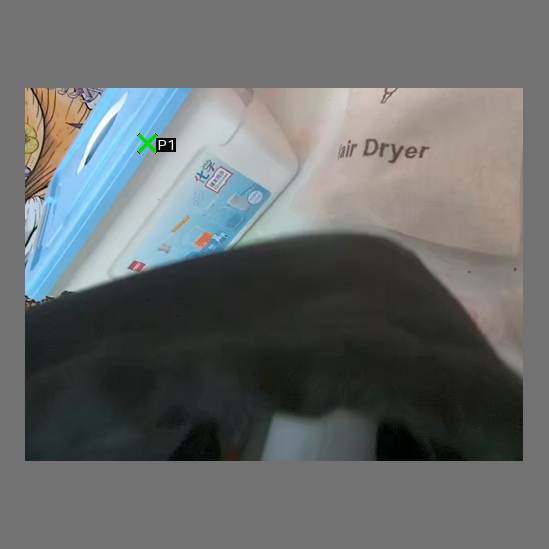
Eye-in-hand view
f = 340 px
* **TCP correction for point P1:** Left: 14.8 cm, up: 1.9 cm
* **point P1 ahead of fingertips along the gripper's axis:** 24.4 cm
